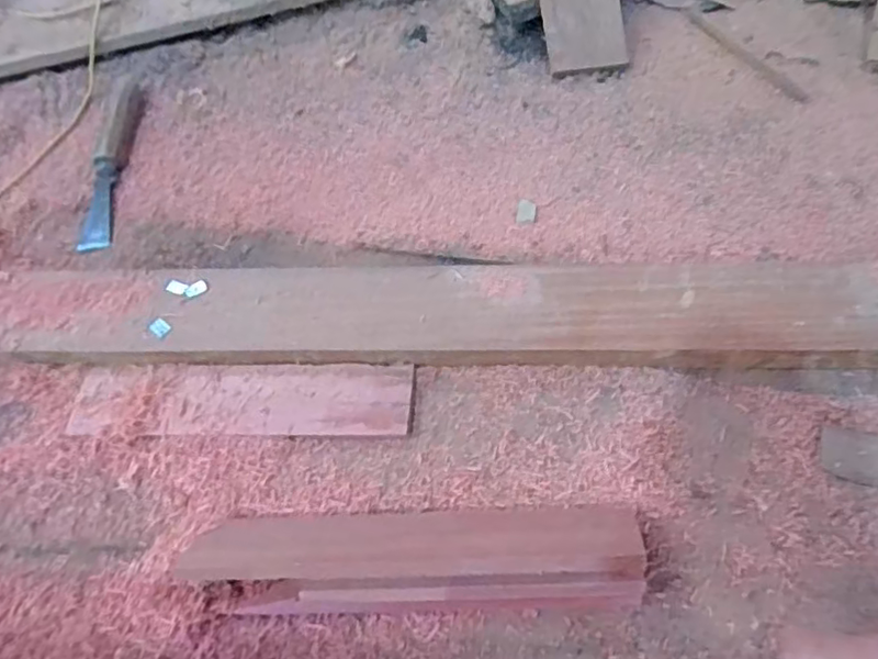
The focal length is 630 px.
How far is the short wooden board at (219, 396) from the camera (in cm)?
63.9
